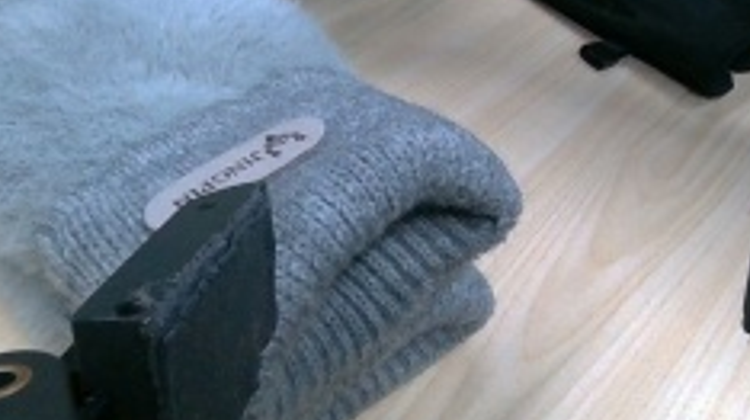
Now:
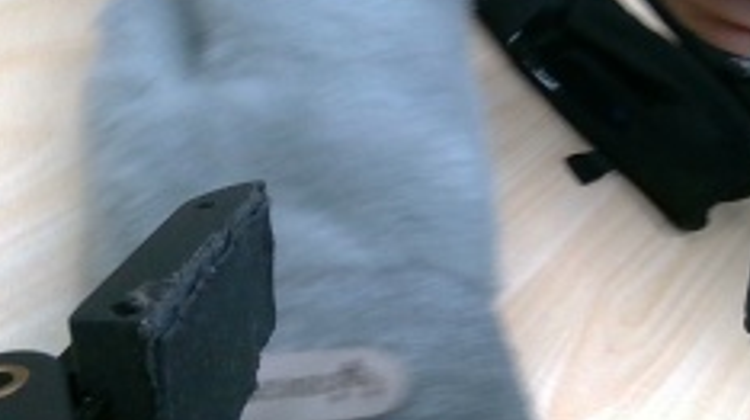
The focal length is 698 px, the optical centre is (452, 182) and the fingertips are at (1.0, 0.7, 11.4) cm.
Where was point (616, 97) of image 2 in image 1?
out of view
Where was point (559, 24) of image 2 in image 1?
out of view
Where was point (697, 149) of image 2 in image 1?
[709, 25]
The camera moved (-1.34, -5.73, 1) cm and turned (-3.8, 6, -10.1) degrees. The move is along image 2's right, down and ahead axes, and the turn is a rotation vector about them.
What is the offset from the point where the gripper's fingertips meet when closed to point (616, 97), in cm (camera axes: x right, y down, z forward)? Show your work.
Same point in image 1: out of view, so can't triangulate
Estimated depth: about 30.5 cm
Right of the camera = (x - centre x) * depth / focal length = (616 - 452) * 30.5 / 698 = 7.2 cm
Down from the camera = (y - centre y) * depth / focal length = (97 - 182) * 30.5 / 698 = -3.7 cm
From the fingertips = (right, down, depth) - fingertips = (7.2, -3.7, 30.5) - (1.0, 0.7, 11.4) = (6.2, -4.4, 19.1) cm
Would the fingertips close on that exact spot? no
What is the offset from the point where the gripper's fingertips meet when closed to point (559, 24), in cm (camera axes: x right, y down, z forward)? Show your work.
Same point in image 1: out of view, so can't triangulate
Estimated depth: about 32.4 cm
Right of the camera = (x - centre x) * depth / focal length = (559 - 452) * 32.4 / 698 = 5.0 cm
Down from the camera = (y - centre y) * depth / focal length = (24 - 182) * 32.4 / 698 = -7.3 cm
From the fingertips = (right, down, depth) - fingertips = (5.0, -7.3, 32.4) - (1.0, 0.7, 11.4) = (4.0, -8.0, 21.0) cm
Would the fingertips close on that exact spot? no
